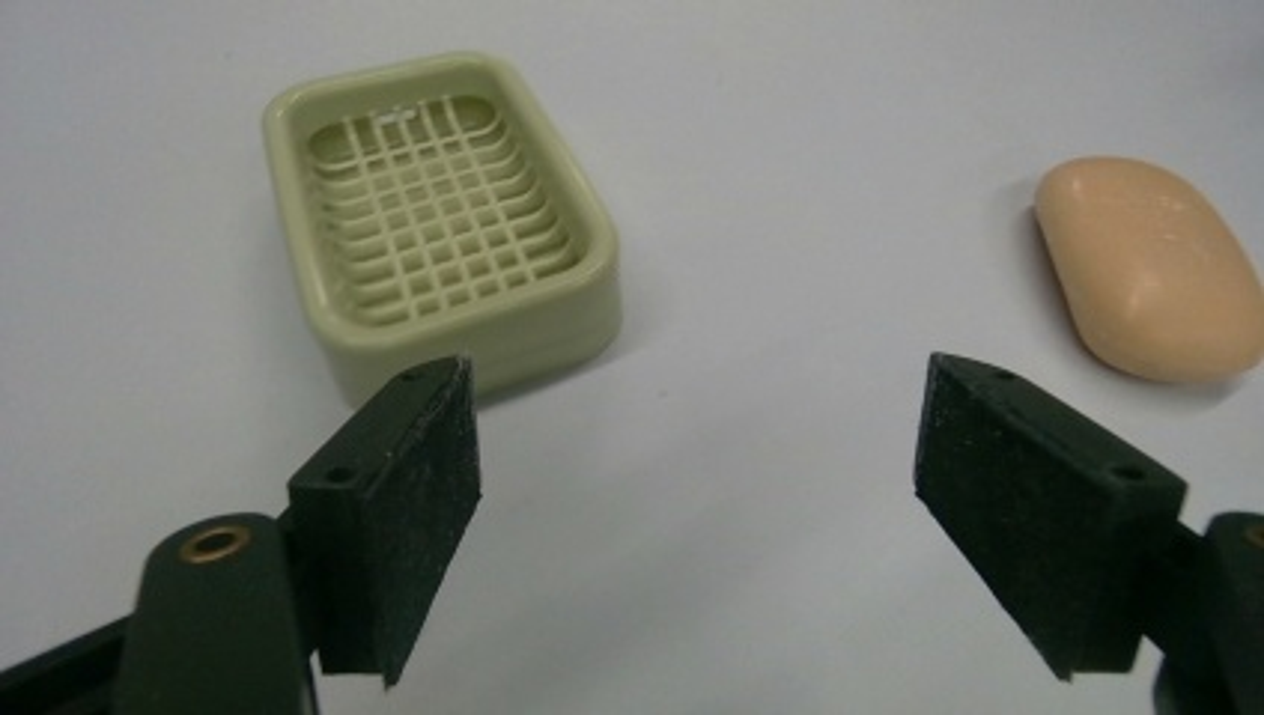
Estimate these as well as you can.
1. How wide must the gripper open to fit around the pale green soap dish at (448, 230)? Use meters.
0.083
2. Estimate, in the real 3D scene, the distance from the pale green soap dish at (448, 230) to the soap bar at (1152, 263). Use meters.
0.212
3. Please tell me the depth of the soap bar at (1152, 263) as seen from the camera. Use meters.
0.192
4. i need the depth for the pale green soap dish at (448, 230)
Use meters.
0.197
